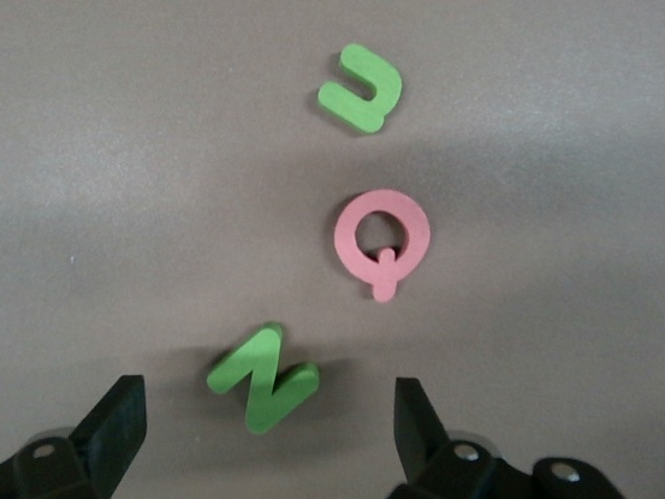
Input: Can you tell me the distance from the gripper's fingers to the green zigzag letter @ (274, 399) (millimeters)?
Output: 4 mm
